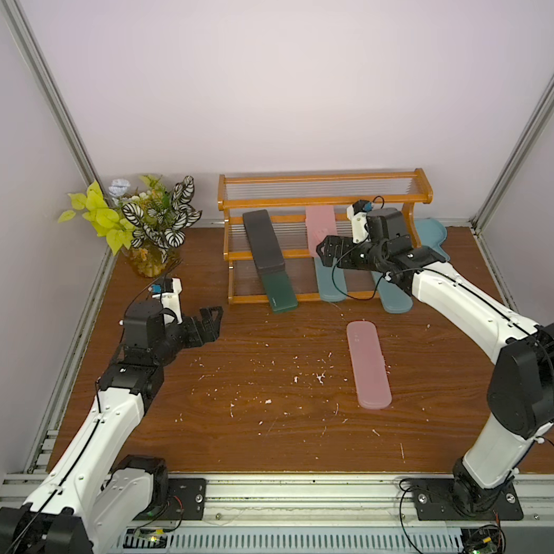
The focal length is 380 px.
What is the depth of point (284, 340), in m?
0.974
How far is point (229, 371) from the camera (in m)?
0.925
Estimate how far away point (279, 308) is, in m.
0.981
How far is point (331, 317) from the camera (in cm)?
102.3
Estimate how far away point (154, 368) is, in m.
0.617
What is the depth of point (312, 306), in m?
1.029
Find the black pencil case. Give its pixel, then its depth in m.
(268, 256), 0.942 m
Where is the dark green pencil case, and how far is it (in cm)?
(281, 294), 103.0 cm
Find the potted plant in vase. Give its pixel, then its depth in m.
(144, 224), 0.880 m
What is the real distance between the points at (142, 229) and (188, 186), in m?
0.186
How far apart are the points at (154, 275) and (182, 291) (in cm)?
38.2
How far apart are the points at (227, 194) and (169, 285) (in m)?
0.337
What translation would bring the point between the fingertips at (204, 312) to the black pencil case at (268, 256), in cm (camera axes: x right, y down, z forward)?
13.8, -12.3, 10.5
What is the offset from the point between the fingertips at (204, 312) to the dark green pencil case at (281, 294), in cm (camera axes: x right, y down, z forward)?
17.1, -1.9, 19.3
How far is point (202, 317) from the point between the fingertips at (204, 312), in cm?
9.1
